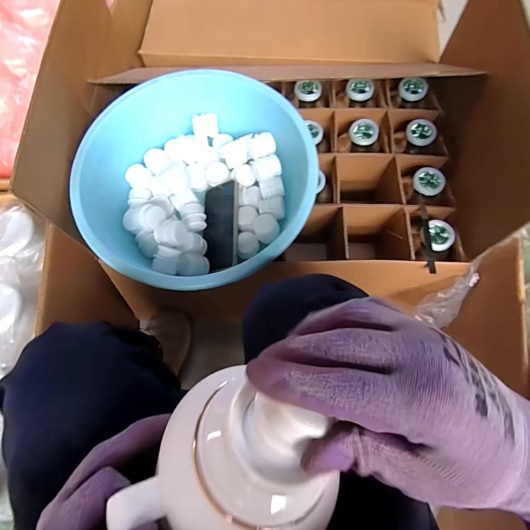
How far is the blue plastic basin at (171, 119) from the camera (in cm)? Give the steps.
Edges: (69, 180), (318, 180)
Real size ~ 41.3 cm
Size in the image = 318 - 69 = 249 px
Focal length ~ 330 px
Depth = focal length * real size / size in the image = 330 * 41.3 / 249 = 54.7 cm
